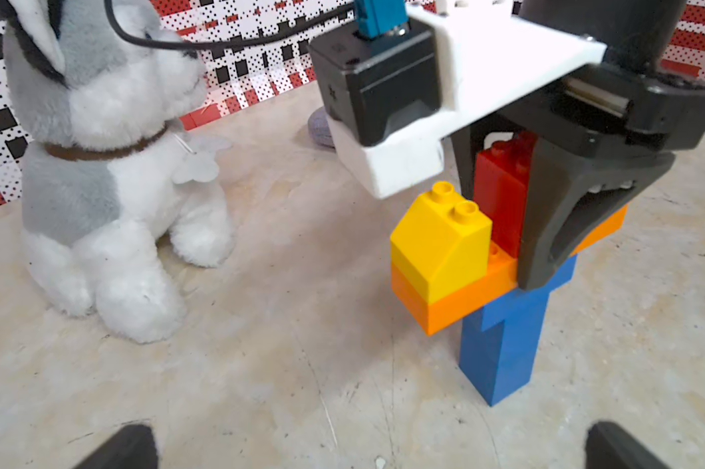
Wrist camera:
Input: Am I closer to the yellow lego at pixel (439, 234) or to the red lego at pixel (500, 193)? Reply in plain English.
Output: Between the red lego at pixel (500, 193) and the yellow lego at pixel (439, 234), the end-of-arm tool is nearest to the yellow lego.
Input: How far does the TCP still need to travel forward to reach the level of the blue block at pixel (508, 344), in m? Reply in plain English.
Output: Only counting the approach direction, the blue block at pixel (508, 344) is forward of the fingertip plane by 0.121 metres.
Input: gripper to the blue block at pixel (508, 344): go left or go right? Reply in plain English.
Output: Relative to my fingers, the blue block at pixel (508, 344) is on my right.
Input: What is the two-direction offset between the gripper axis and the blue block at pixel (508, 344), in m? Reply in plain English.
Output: Aligning the claw with the blue block at pixel (508, 344) in the gripper frame takes 0.078 metres to the right and 0.093 metres down.
